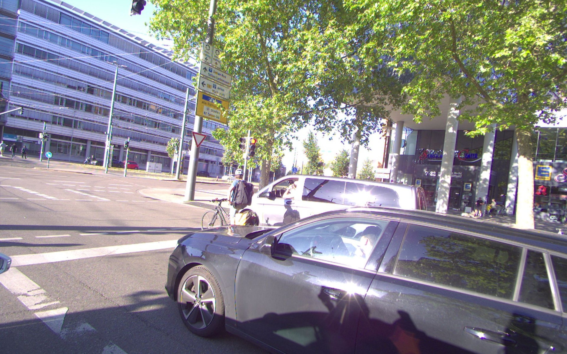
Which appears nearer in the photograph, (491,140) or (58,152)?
(491,140)

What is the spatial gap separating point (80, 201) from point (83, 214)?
2.56m

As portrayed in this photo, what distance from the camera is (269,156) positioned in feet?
51.9

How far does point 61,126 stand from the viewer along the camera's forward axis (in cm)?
5082

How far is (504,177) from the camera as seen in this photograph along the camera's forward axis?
33.0 metres

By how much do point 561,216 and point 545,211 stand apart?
17.3 ft

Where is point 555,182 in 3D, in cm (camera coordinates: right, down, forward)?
(2842, -26, 3055)

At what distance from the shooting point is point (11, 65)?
150ft

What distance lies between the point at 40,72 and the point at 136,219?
5667cm

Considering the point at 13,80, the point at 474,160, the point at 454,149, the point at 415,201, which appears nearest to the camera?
the point at 415,201

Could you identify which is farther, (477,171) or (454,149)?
(477,171)

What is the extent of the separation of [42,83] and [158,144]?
22257mm

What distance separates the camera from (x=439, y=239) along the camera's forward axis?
79.1 inches

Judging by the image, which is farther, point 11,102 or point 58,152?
point 58,152

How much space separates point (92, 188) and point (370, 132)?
61.4 feet

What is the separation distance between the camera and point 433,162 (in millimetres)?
37042

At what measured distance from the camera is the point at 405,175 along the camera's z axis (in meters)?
40.0

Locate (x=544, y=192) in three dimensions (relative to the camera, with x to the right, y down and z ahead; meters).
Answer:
(27.65, 0.80, 30.99)

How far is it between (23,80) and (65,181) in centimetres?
4474

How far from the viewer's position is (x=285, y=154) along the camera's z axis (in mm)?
14873

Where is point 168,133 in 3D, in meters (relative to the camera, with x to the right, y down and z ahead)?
(-26.78, -11.42, 67.22)

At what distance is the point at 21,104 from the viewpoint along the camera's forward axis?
4661 centimetres

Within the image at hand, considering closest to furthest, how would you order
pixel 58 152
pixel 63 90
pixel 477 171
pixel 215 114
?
1. pixel 215 114
2. pixel 477 171
3. pixel 63 90
4. pixel 58 152
